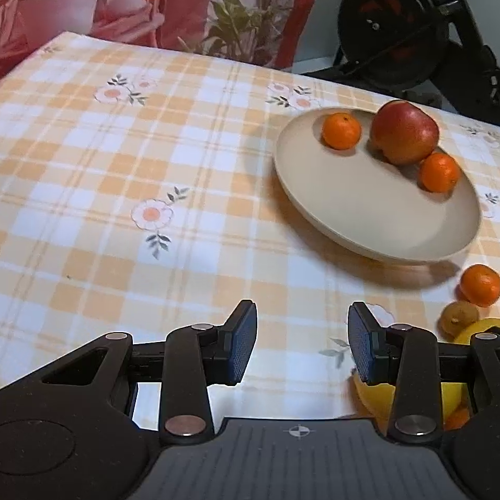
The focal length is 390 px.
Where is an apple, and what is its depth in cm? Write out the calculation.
Pixel: (402, 133)
Edge pixels: (376, 113), (429, 154)
Span in pixels = √((429 − 376)² + (154 − 113)²) = 67 px
Real span ≈ 6.4 cm
Depth = focal length × real span / span in pixels = 390 × 6.4 / 67 = 37.3 cm
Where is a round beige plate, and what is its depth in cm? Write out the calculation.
Pixel: (367, 204)
Edge pixels: (282, 130), (464, 249)
Span in pixels = √((464 − 282)² + (249 − 130)²) = 217 px
Real span ≈ 18.8 cm
Depth = focal length × real span / span in pixels = 390 × 18.8 / 217 = 33.8 cm
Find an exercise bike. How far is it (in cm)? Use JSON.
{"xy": [396, 18], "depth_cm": 124.0}
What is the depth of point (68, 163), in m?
0.289
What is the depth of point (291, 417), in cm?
20.5
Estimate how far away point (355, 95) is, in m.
0.486
